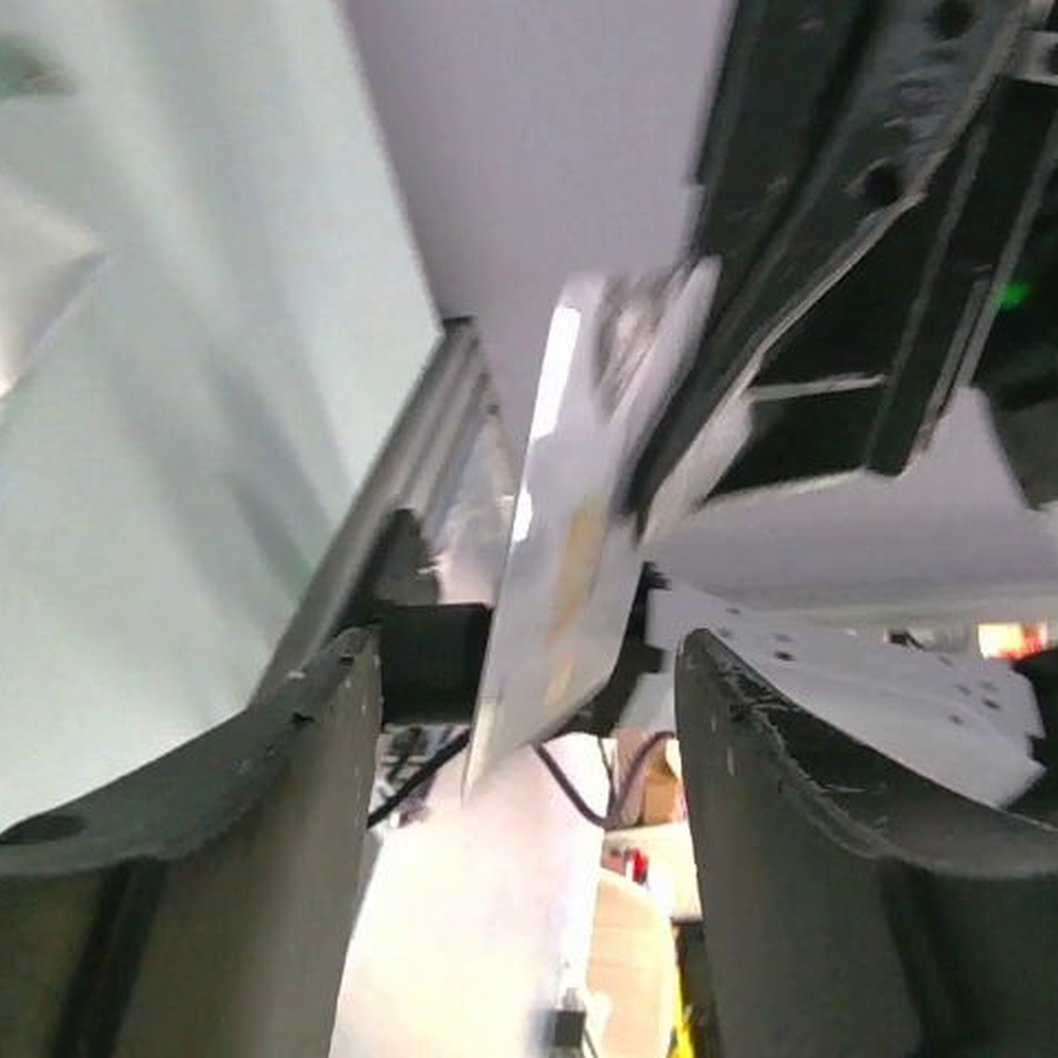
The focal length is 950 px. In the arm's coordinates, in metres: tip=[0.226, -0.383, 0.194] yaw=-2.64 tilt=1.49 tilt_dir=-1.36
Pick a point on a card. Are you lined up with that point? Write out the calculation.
Card: at (569, 554)
Where the gripper would land if it went straight down: (504, 653)
Offset right in the image ≈ 0.002 m
Offset up in the image ≈ 0.017 m
Image right, in the arm's axes = (cos(yaw), sin(yaw)) = (cos(-2.64), sin(-2.64)) = (-0.877, -0.481)
Image up, in the arm's axes = (-sin(yaw), cos(yaw)) = (0.481, -0.877)
Move = offset right × image right + offset up × image up = 0.002 × (-0.877, -0.481) + 0.017 × (0.481, -0.877) = (0.006, -0.016) m
New position = tip + move = (0.226, -0.383) + (0.006, -0.016) = (0.232, -0.399) m
Length of the move = √(0.006² + (-0.016)²) = 0.017 m
Lined up (within 0.02 m)? 0.017 < 0.02, so yes
